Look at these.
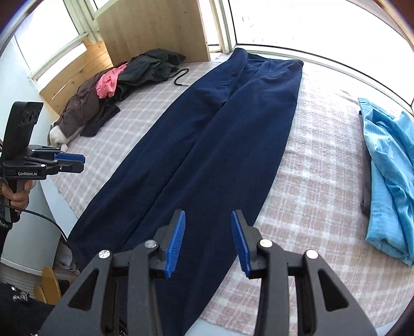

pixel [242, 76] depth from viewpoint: 0.318 m
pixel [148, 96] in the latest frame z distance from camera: 0.386 m
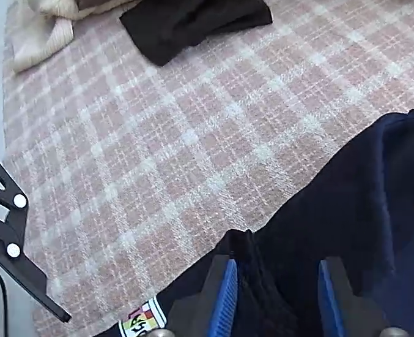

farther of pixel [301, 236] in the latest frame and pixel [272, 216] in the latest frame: pixel [272, 216] in the latest frame
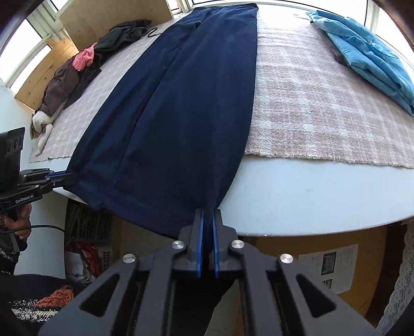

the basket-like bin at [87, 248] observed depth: 0.635 m
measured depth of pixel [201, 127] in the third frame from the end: 0.259 m
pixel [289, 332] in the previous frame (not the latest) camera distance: 0.164 m
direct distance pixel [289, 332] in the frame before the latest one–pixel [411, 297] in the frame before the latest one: 0.060 m
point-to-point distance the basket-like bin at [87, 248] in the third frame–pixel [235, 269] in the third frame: 0.968 m
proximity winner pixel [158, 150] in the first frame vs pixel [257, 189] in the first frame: pixel [257, 189] in the first frame
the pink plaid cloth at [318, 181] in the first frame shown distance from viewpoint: 0.175 m
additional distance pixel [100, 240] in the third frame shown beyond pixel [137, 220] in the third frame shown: 0.597 m
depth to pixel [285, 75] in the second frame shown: 0.274 m
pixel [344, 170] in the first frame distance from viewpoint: 0.171 m
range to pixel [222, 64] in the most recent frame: 0.154 m
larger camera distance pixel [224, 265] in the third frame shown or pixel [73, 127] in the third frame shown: pixel [73, 127] in the third frame shown
